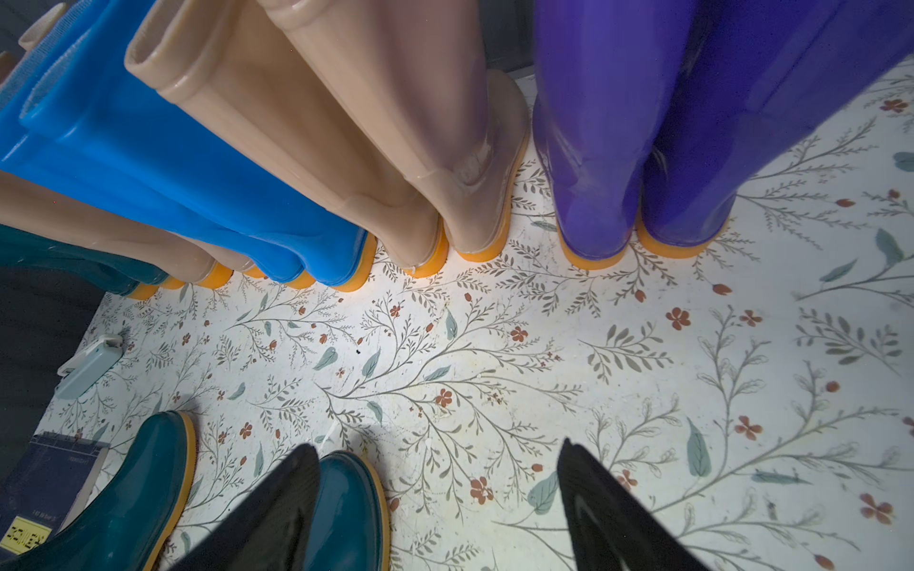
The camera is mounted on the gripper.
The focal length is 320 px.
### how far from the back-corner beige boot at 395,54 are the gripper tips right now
around 16.5cm

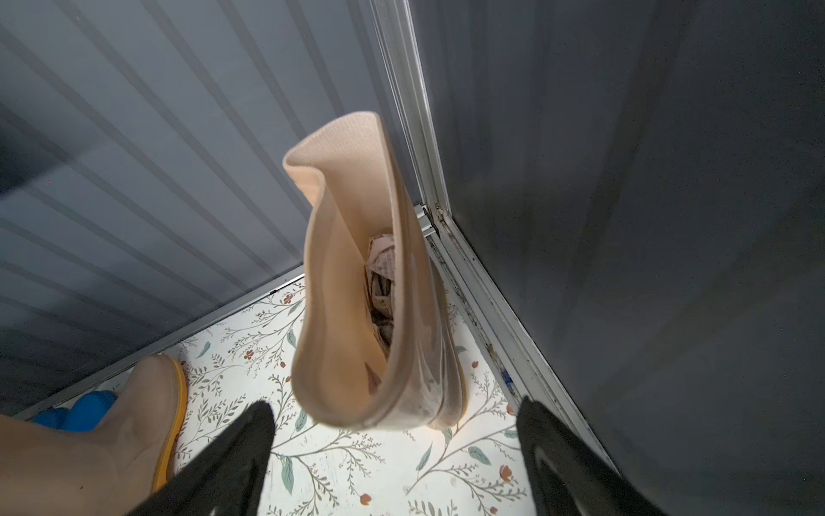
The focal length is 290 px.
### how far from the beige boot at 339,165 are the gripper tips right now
around 13.5cm

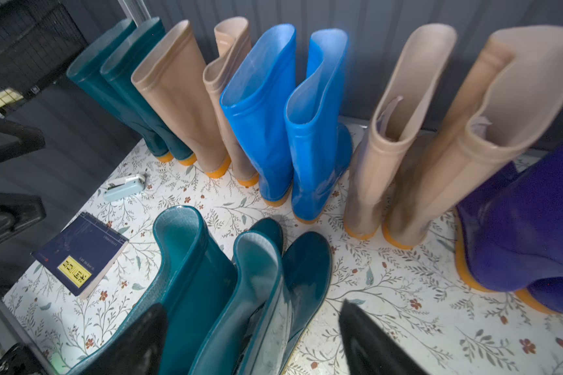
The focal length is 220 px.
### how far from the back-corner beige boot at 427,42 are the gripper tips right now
around 30.4cm

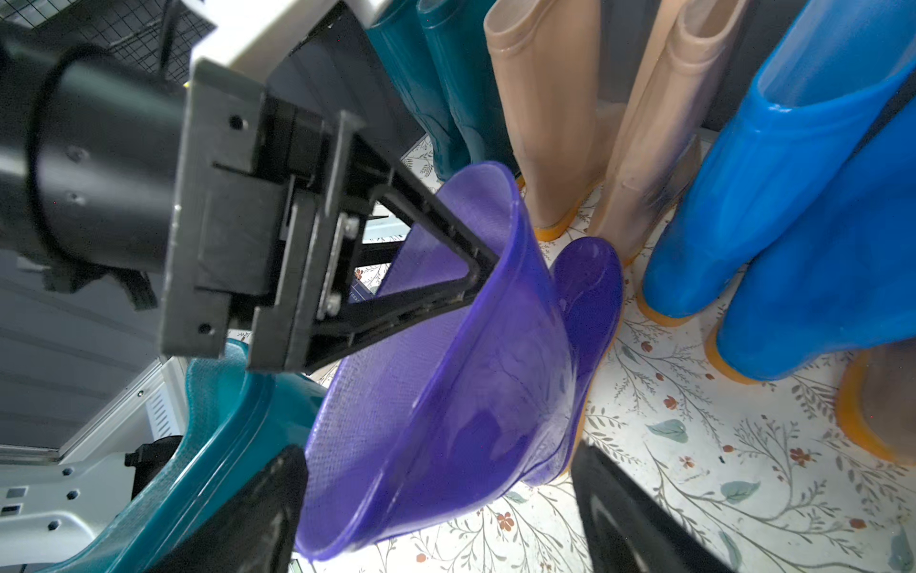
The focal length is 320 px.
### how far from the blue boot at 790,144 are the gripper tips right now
around 20.1cm

